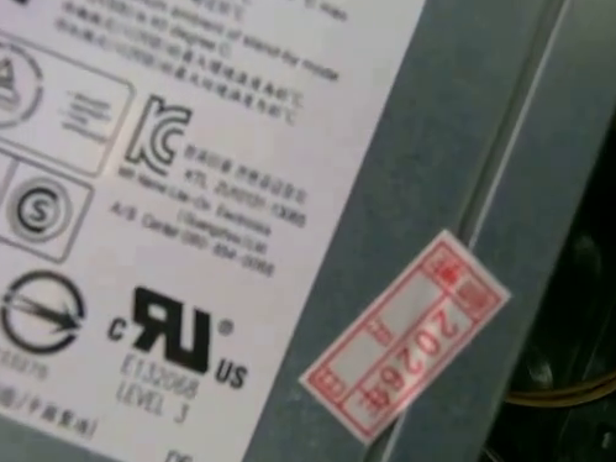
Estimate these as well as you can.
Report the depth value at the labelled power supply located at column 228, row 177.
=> roughly 0.035 m
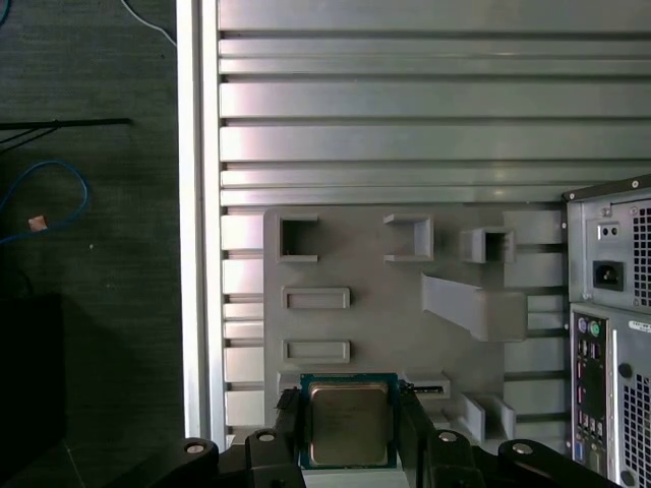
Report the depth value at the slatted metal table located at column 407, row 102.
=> roughly 0.368 m
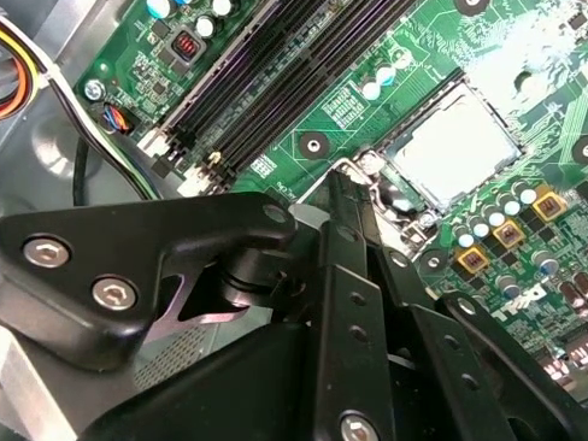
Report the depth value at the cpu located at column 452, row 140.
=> roughly 0.178 m
